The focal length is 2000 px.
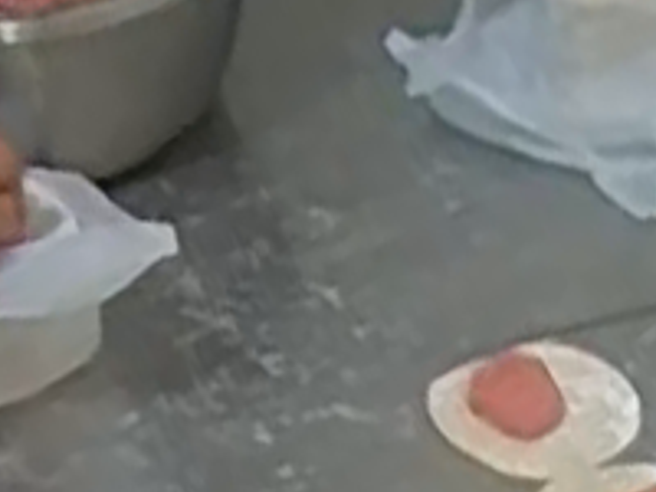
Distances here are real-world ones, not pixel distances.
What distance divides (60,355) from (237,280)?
0.103 m

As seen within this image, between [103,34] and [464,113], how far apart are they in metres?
0.207

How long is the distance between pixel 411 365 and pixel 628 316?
99 mm

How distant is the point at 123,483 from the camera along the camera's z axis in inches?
31.34

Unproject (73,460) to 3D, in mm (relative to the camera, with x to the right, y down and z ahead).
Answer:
(-103, 87, 806)

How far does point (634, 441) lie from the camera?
796 mm

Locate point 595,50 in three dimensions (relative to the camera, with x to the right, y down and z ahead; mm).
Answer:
(130, -95, 981)

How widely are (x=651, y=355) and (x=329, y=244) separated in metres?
0.171

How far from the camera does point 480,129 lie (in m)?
0.978

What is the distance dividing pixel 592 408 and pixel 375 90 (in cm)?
30.8

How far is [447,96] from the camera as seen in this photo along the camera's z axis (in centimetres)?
98.6

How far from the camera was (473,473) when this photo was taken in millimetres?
784

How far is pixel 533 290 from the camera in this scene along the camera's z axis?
0.878 meters

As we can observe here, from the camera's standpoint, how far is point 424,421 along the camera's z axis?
81.0 centimetres

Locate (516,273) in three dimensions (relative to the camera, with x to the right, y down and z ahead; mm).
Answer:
(84, 13, 889)

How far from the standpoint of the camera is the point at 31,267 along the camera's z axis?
0.764 metres

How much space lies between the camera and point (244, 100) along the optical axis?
1.197 m
